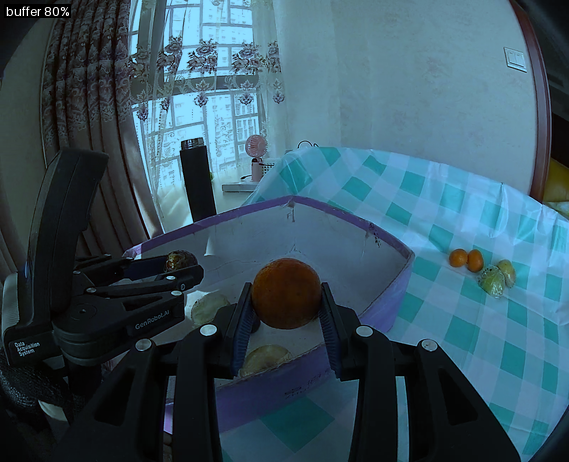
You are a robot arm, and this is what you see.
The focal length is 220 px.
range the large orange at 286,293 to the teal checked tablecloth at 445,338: 10.9 in
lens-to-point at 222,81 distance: 33.9 in
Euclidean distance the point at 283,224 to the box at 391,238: 8.1 in
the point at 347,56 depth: 26.3 in
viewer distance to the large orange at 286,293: 4.0 in
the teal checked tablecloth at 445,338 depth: 8.7 in
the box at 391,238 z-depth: 9.6 in
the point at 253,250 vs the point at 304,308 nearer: The point at 304,308
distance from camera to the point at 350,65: 27.3 in
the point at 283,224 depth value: 15.7 in
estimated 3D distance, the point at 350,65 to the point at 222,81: 24.2 in
